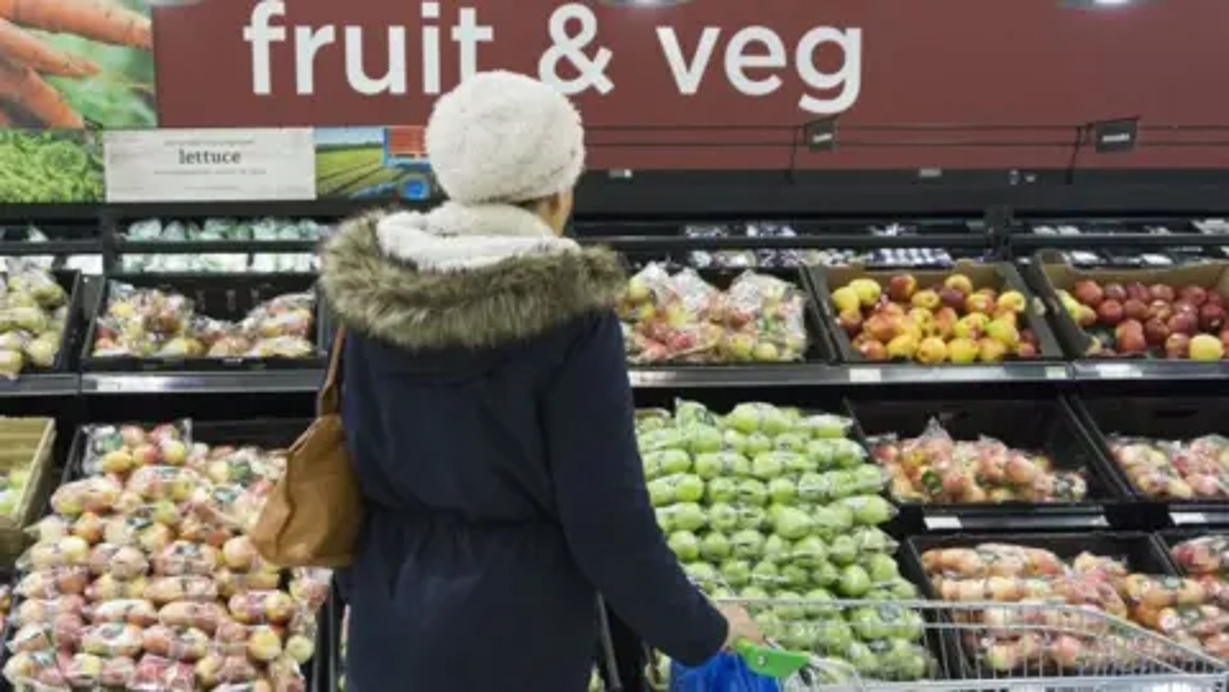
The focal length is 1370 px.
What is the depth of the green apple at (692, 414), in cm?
354.3
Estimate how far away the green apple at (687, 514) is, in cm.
317.2
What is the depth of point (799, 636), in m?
2.881
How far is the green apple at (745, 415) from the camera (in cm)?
354.3
